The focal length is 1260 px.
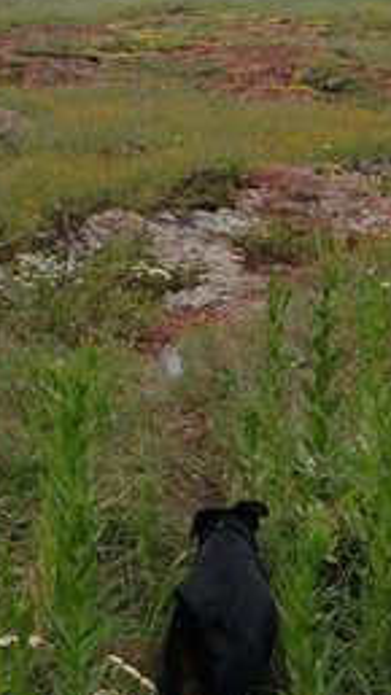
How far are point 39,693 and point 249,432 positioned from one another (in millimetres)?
1042

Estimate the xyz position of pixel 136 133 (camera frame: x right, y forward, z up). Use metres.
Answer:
(-0.62, 13.20, 2.24)

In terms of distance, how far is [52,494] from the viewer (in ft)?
9.65

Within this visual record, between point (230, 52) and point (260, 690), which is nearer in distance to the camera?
point (260, 690)

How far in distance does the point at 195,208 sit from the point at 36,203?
1.37m

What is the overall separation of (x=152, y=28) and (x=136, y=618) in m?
22.7

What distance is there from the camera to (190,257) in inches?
358

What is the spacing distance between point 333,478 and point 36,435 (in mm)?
982

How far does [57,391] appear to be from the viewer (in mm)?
2885

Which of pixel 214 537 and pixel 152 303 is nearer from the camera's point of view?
pixel 214 537

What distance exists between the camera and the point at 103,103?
1547cm

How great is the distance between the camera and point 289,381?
5.48 m

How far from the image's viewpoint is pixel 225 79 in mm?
18201

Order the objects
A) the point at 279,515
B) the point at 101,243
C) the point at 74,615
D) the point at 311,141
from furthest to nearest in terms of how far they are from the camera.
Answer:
1. the point at 311,141
2. the point at 101,243
3. the point at 279,515
4. the point at 74,615

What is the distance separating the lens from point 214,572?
3232 millimetres

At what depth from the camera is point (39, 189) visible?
34.4ft

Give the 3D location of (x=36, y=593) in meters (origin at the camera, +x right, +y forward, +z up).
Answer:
(-0.45, 3.61, -0.69)

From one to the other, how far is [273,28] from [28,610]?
23.4 meters

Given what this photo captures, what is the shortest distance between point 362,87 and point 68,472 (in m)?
15.7

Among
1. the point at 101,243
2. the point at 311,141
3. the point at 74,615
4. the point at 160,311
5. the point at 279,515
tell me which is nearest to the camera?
the point at 74,615

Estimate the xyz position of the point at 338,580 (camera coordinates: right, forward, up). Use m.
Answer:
(0.44, 3.89, -0.72)

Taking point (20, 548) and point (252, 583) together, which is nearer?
point (252, 583)

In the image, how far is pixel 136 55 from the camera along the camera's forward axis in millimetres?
20943
